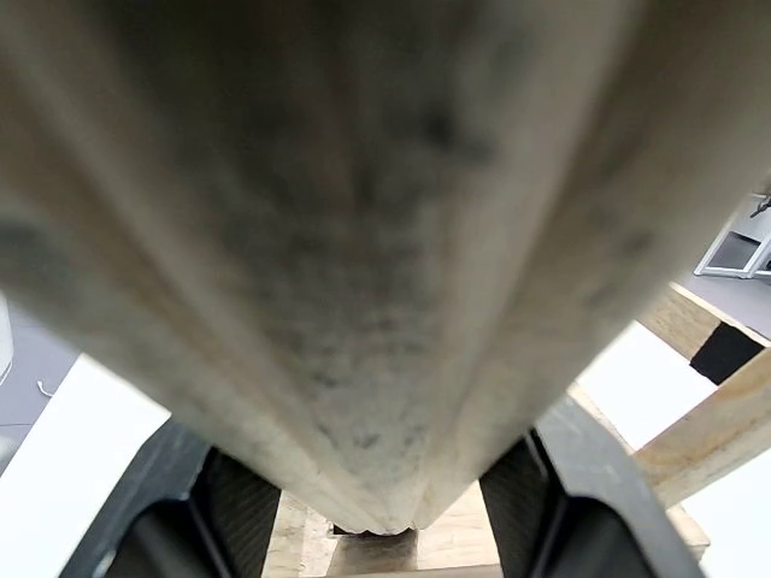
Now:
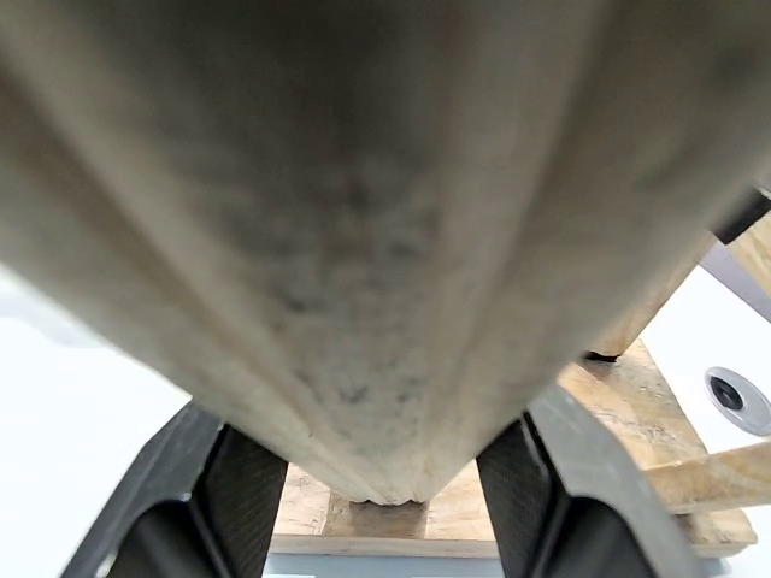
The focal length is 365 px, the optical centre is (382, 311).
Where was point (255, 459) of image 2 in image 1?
on the gripper
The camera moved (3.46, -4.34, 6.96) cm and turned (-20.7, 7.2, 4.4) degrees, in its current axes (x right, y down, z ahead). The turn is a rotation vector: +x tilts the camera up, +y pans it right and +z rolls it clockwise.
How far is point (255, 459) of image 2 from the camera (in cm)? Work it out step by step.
Same point in image 1: it moves with the camera, so can't triangulate
Depth ≈ 7.0 cm
